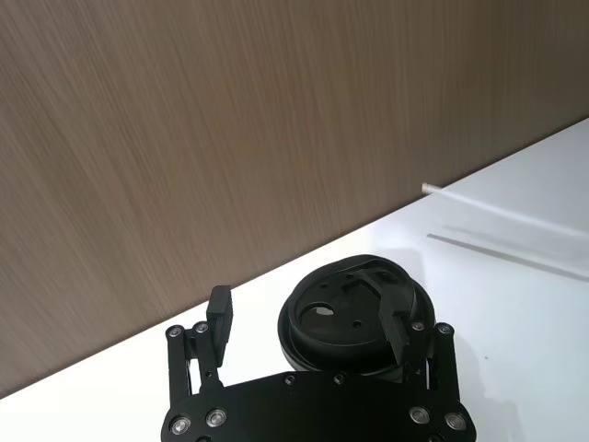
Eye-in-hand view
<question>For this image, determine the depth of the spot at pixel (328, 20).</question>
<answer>35.8 centimeters</answer>
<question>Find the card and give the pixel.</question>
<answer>The camera can't see the card from here.</answer>
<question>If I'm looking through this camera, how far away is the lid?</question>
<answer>19.5 centimeters</answer>
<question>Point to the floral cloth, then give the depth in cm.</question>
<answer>The camera can't see the floral cloth from here.</answer>
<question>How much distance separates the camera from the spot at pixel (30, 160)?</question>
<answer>29.3 centimeters</answer>
